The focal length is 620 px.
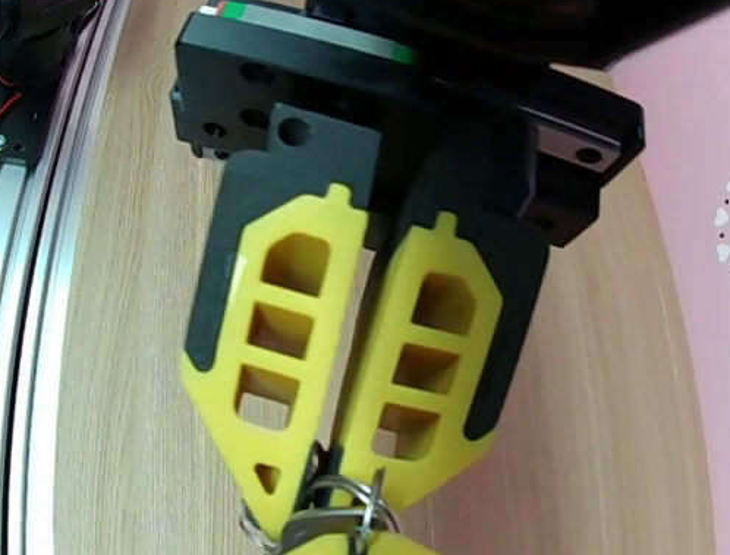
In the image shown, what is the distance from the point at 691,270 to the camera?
731 millimetres

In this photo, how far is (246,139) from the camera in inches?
4.90

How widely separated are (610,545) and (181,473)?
0.419 metres

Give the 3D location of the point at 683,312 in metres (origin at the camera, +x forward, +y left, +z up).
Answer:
(0.732, -0.421, -0.049)

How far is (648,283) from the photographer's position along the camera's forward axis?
0.715m

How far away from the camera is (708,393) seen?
0.676 m

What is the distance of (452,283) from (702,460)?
0.708 metres

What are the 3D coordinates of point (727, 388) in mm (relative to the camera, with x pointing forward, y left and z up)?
(650, -448, -141)

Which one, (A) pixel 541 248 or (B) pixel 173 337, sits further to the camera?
(B) pixel 173 337

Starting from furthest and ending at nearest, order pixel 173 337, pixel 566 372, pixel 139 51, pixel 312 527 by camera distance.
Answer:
pixel 566 372 → pixel 139 51 → pixel 173 337 → pixel 312 527

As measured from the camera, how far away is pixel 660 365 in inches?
26.28

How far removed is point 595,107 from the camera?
11.8 cm

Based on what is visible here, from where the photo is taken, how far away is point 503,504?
50.1 cm

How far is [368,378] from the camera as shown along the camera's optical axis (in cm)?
10.6

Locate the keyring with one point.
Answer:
(346,498)

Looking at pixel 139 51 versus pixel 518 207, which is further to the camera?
pixel 139 51

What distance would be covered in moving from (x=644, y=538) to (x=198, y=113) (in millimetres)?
633

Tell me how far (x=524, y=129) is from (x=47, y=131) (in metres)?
0.451
